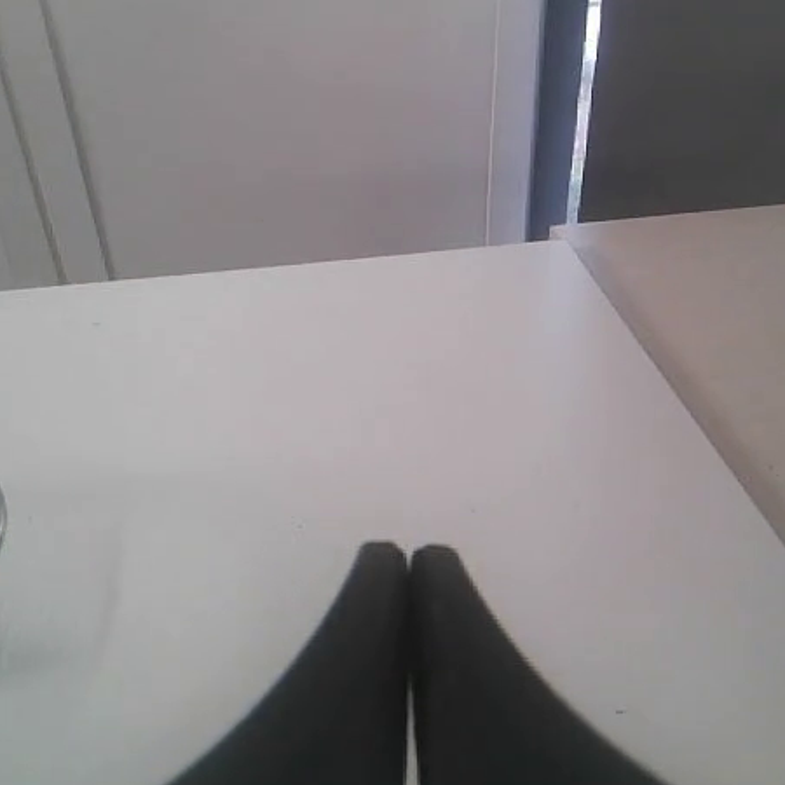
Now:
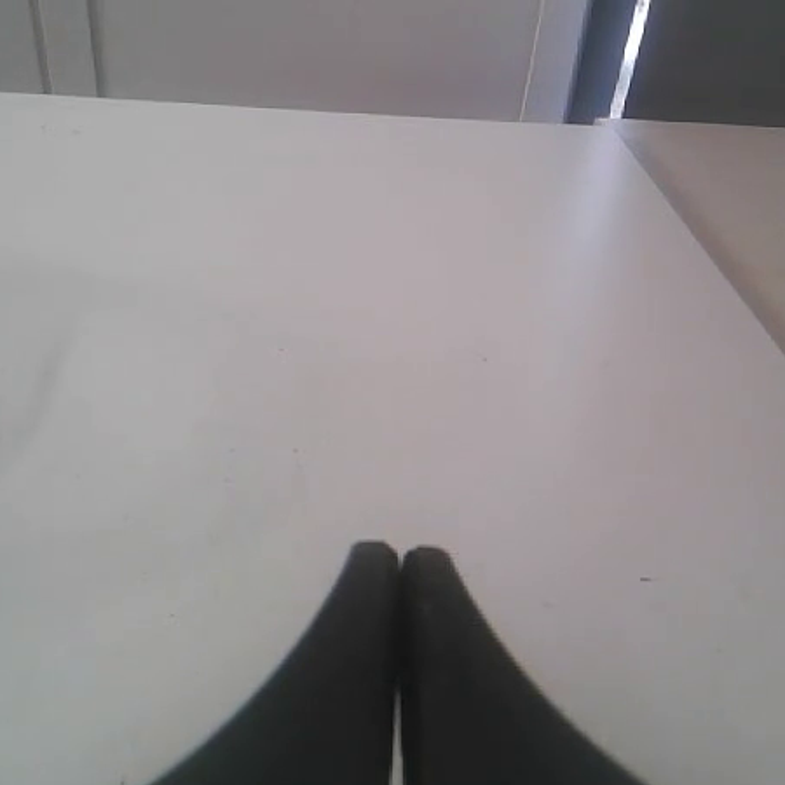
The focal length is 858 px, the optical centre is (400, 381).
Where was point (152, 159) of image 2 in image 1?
[165, 338]
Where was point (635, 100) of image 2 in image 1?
[587, 186]
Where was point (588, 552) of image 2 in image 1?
[574, 690]
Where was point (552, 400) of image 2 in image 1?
[533, 543]
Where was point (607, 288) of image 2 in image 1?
[572, 419]
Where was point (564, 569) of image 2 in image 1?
hidden
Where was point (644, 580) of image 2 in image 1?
[621, 710]
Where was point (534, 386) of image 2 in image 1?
[517, 531]
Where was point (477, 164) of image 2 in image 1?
[448, 300]
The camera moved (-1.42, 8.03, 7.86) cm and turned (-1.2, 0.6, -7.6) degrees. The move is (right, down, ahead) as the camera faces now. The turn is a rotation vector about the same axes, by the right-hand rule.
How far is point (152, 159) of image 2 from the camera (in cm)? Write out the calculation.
Match in image 1: (165, 338)
Lens distortion: small
Without the rotation = (165, 338) rotated by (1.2, -0.6, 7.6) degrees = (164, 288)
Parallax in y = 288 - 159 = 129 px
Pixels from centre = 288 - 381 = -93 px
Depth = (focal length · move down - pixels from centre · move ahead) / parallax = (858 · 8.03 - (-93) · 7.86) / 129 = (6889.74 - (-730.98)) / 129 = 7620.72 / 129 = 59.1 cm
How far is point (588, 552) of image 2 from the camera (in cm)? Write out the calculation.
Match in image 1: (574, 690)
Lens distortion: small
Without the rotation = (574, 690) rotated by (1.2, -0.6, 7.6) degrees = (523, 689)
Parallax in y = 689 - 552 = 137 px
Pixels from centre = 689 - 381 = 308 px
Depth = (focal length · move down - pixels from centre · move ahead) / parallax = (858 · 8.03 - 308 · 7.86) / 137 = (6889.74 - 2420.88) / 137 = 4468.86 / 137 = 32.6 cm
